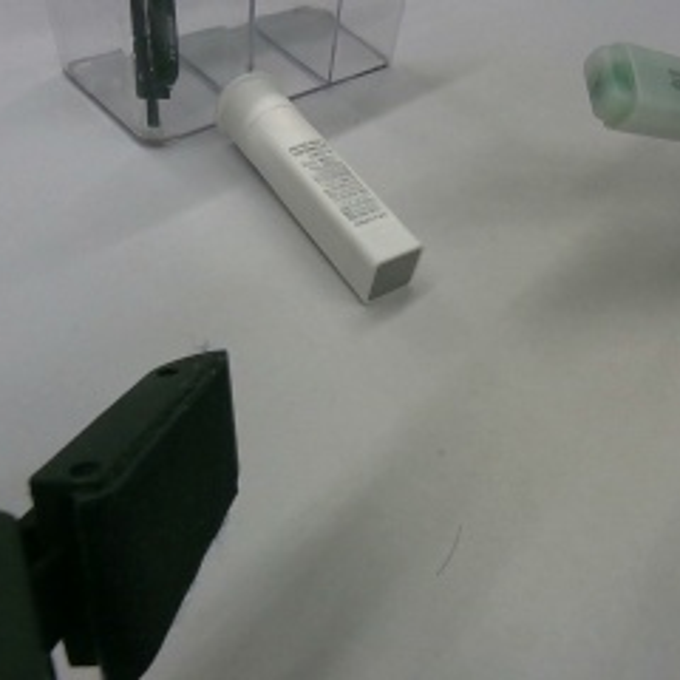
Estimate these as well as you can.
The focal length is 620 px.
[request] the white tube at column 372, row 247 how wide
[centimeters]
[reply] The width across the white tube at column 372, row 247 works out to 2.3 centimeters.
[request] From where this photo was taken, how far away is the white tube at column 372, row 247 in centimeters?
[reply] The camera's distance to the white tube at column 372, row 247 comes out to 18.0 centimeters.
